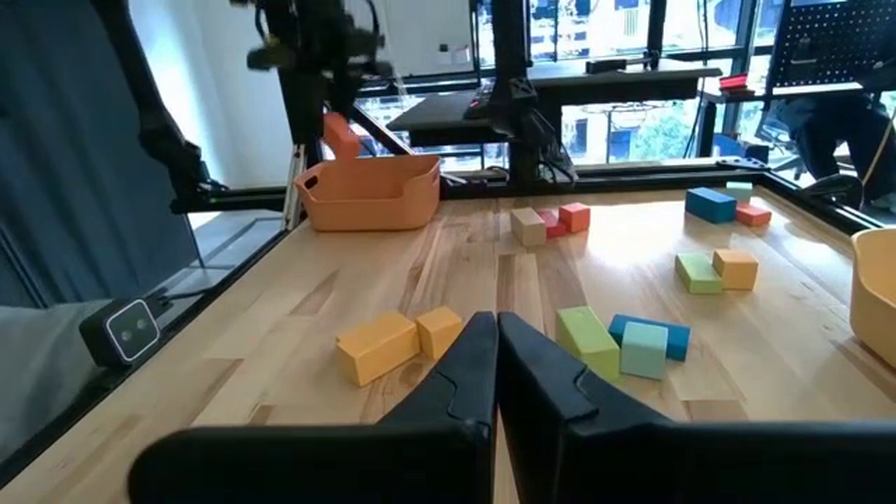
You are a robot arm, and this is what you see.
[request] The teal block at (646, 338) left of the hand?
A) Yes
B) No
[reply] B
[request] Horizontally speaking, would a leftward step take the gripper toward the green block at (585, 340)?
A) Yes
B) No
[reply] B
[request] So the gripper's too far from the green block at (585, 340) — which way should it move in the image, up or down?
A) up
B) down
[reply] B
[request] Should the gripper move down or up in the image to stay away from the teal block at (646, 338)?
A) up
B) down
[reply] A
